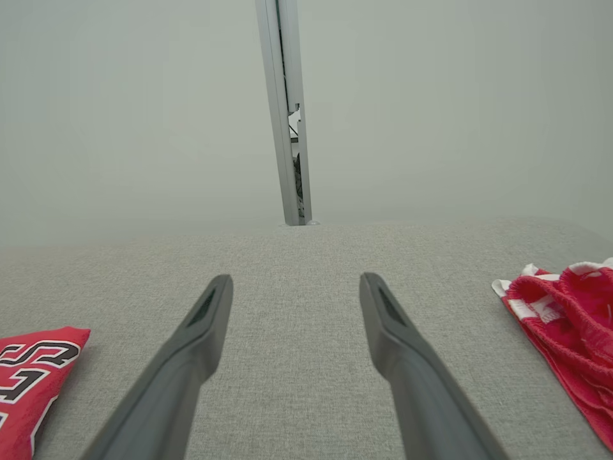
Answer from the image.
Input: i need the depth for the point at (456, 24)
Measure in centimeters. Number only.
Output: 52.8
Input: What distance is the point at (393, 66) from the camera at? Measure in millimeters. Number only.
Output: 569
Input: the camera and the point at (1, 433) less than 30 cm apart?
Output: Yes.
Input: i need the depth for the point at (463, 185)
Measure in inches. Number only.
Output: 26.6
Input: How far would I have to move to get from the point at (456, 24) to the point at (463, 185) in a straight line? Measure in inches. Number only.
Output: 11.9
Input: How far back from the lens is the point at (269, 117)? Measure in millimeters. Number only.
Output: 628
